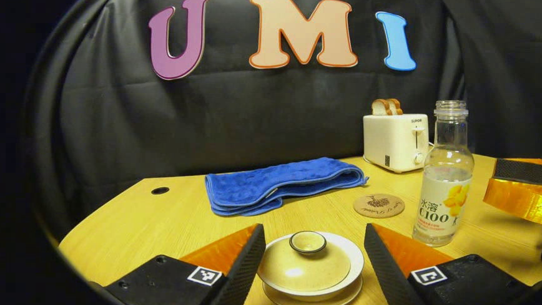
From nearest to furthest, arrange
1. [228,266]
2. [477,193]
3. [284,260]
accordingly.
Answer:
[228,266] < [284,260] < [477,193]

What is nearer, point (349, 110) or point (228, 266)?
point (228, 266)

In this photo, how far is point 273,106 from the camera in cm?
58.2

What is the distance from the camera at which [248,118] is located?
58.7 centimetres

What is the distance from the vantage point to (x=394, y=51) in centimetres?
53.7

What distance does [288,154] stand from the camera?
625 millimetres

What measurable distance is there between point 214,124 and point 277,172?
26.3 centimetres

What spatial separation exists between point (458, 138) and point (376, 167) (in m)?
0.420

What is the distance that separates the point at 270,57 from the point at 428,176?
542 mm

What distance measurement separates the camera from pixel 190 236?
0.909 ft

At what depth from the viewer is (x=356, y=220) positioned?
0.275 meters

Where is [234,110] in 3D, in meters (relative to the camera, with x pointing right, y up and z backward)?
(-0.112, 0.138, -0.579)

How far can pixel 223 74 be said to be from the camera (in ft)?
1.799

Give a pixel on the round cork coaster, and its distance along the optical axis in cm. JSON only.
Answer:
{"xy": [378, 205], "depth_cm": 29.5}

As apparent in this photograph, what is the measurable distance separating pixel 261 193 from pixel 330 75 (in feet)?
1.492

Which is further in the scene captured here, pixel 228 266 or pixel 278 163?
pixel 278 163

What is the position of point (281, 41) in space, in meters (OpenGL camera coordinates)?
(0.017, 0.384, -0.527)

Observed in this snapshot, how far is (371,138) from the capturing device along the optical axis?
562mm
